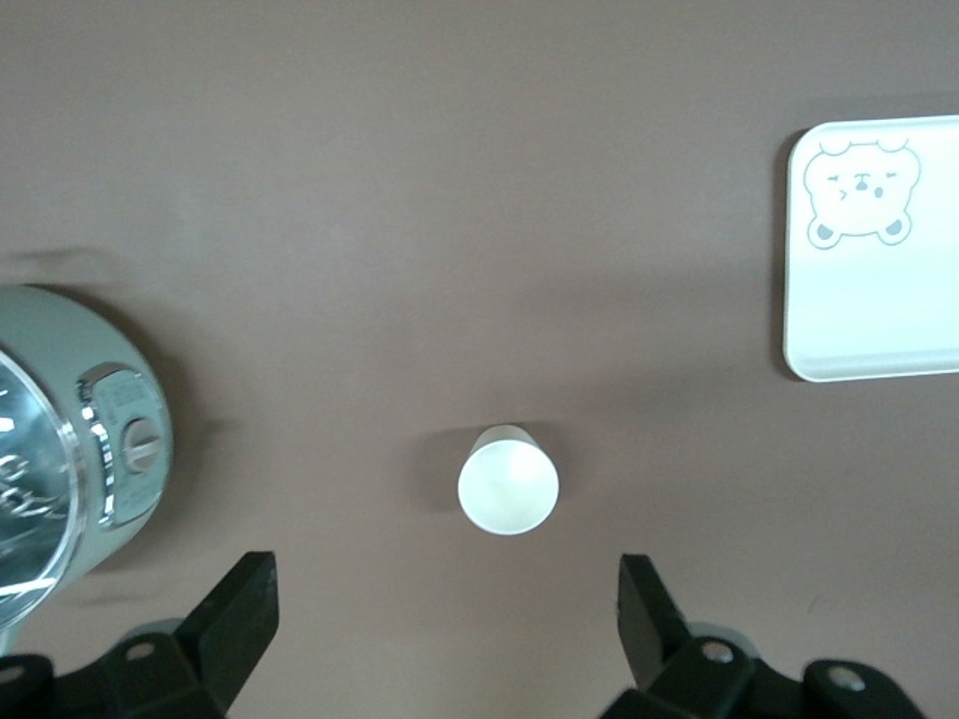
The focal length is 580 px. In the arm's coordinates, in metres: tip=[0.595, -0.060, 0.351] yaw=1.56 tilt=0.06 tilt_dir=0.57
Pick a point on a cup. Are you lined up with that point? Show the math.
Cup: at (507, 487)
Going straight down, the gripper lands at: (459, 381)
Error right in the picture ≈ 0.035 m
Error up in the picture ≈ -0.070 m
Picture right, in the arm's axes = (cos(yaw), sin(yaw)) = (cos(1.56), sin(1.56)) = (0.011, 1.000)
Picture up, in the arm's axes = (-sin(yaw), cos(yaw)) = (-1.000, 0.011)
Move = error right × picture right + error up × picture up = 0.035 × (0.011, 1.000) + (-0.070) × (-1.000, 0.011) = (0.070, 0.034) m
Target = tip + move = (0.595, -0.060) + (0.070, 0.034) = (0.665, -0.026) m
Length of the move = √(0.070² + 0.034²) = 0.078 m
Lined up (within 0.02 m)? 0.078 ≥ 0.02, so no
